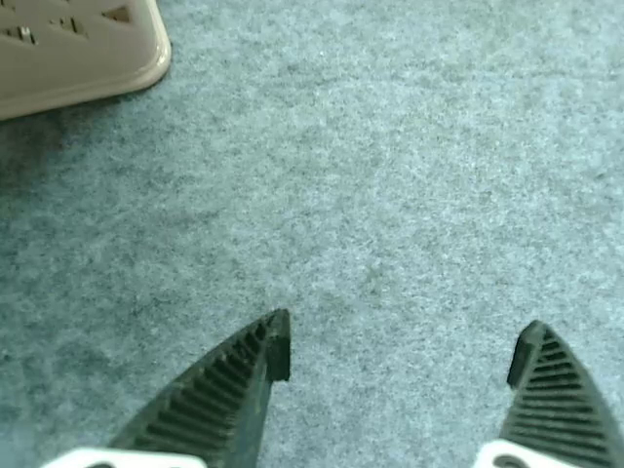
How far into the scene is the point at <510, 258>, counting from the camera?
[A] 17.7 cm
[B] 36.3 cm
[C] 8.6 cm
A
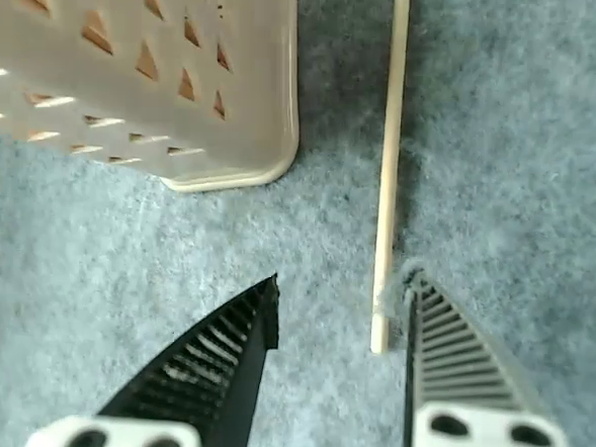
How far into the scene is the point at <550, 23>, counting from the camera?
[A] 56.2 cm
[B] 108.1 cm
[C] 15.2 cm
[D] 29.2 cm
C
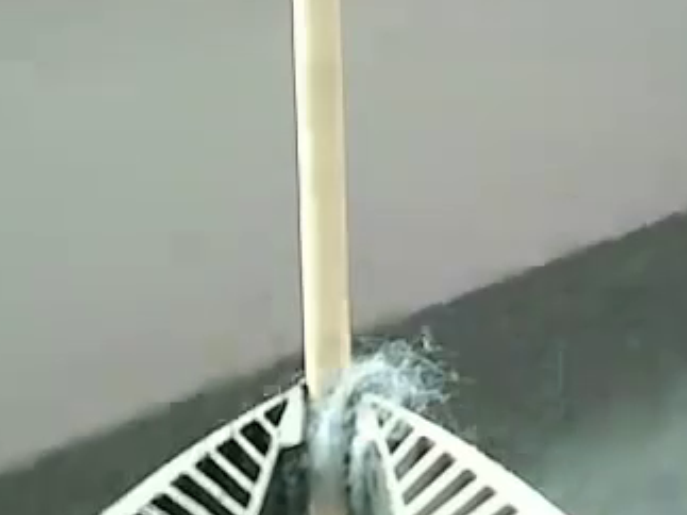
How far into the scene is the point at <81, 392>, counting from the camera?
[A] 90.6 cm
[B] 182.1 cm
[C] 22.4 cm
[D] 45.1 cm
D
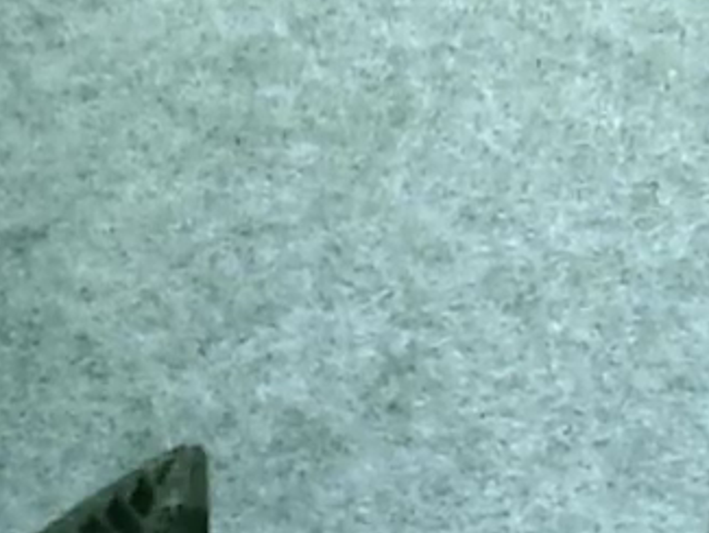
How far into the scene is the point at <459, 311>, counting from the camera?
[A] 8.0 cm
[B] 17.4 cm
B
